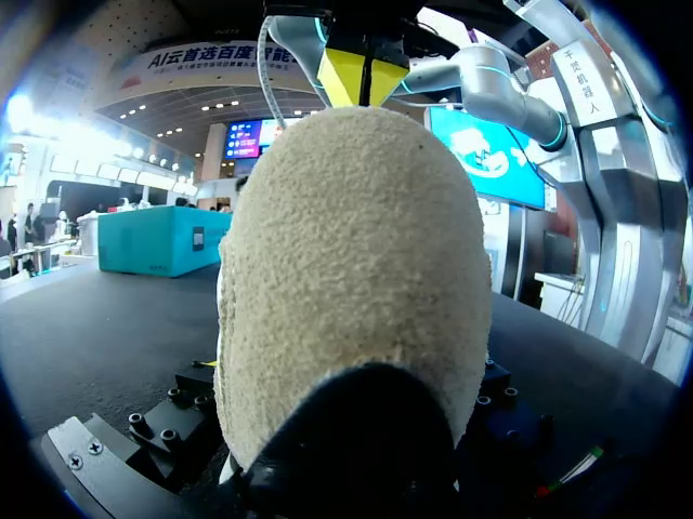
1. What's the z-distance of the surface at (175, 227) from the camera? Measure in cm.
35 centimeters
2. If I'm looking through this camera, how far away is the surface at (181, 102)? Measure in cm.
359 centimeters
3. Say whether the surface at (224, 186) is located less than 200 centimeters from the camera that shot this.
No
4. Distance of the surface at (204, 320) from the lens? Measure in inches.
8 inches
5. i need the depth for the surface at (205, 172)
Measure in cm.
472 centimeters
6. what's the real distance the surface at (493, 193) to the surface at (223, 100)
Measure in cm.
641 centimeters
